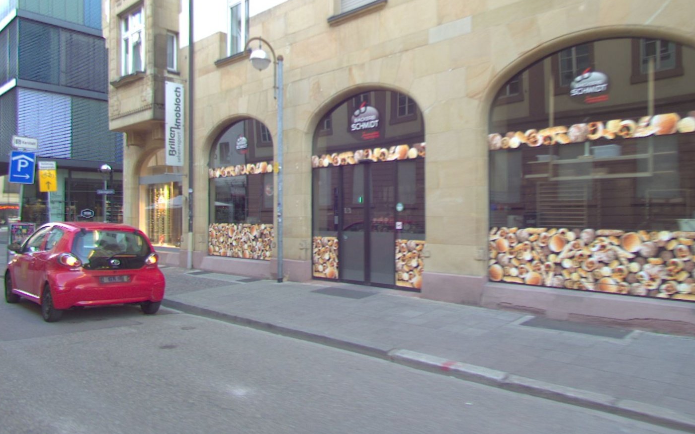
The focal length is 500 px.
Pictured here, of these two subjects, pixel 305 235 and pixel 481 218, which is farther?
pixel 305 235

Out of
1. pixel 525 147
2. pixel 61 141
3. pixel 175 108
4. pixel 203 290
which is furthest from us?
pixel 61 141

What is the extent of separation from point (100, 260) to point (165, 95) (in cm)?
586

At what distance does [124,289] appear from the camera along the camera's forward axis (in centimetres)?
778

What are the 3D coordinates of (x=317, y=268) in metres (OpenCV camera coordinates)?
(-0.59, 1.01, 10.18)

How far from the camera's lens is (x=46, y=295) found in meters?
7.46

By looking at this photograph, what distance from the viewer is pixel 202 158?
13112 millimetres

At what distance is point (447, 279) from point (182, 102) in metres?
9.29

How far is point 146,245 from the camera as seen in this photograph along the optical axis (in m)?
8.21

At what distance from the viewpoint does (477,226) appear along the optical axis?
7356 mm

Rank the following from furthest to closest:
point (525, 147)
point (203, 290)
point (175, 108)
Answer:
point (175, 108), point (203, 290), point (525, 147)

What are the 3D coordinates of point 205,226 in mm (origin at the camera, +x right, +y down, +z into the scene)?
(-3675, 240, 13165)

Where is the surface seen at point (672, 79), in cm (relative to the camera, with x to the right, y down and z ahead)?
(565, -232, 824)

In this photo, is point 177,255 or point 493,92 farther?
point 177,255

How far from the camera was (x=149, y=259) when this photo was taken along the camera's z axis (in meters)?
8.24

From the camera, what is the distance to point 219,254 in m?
12.8

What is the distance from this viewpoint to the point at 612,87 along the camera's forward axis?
6168 mm

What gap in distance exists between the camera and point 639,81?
8.40 m

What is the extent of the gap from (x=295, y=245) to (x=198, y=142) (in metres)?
4.65

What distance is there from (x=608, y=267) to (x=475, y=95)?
120 inches

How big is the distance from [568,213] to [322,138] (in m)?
6.31

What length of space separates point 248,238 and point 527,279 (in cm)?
693

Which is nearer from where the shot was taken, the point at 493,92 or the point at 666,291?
the point at 666,291
